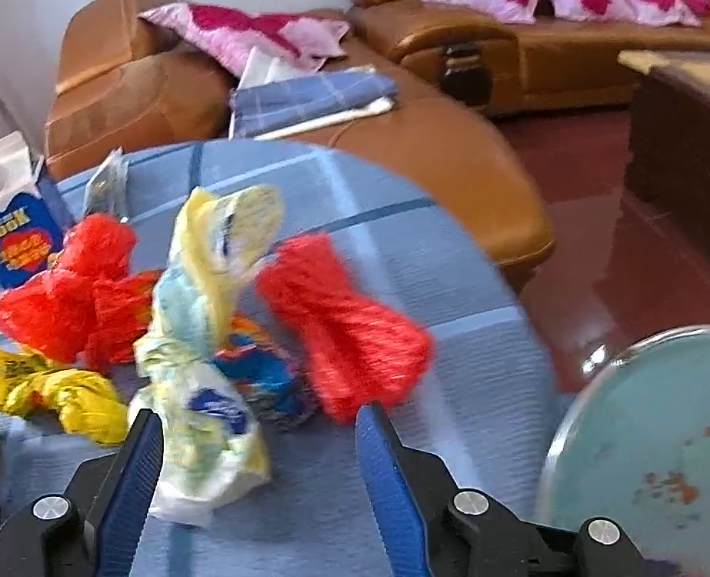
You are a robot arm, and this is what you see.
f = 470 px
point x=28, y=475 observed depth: 7 in.
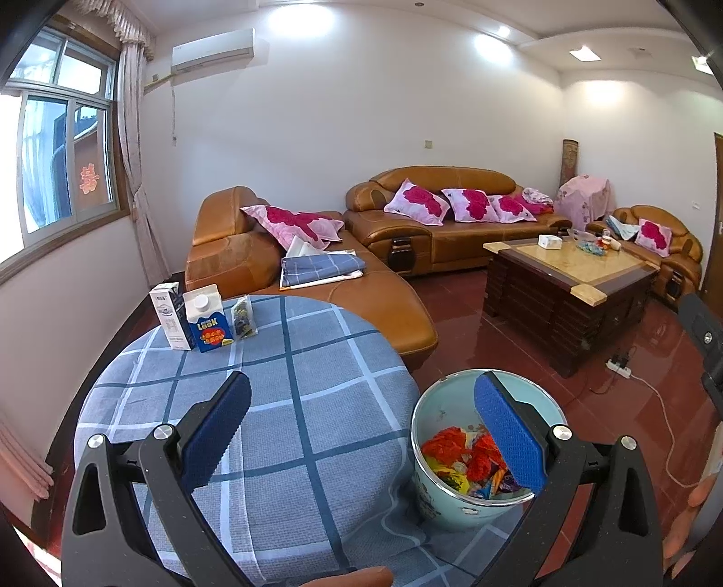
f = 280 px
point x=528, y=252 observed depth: 53 in.
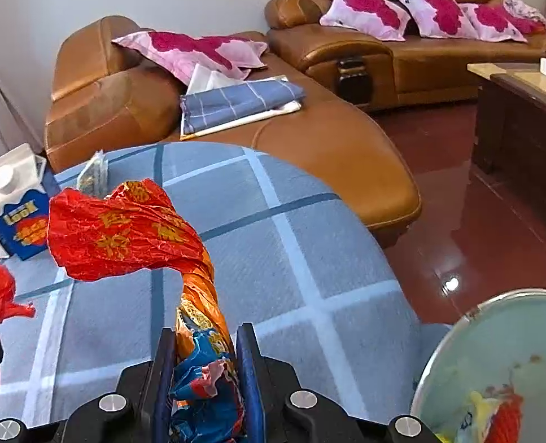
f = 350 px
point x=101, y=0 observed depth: 72 in.
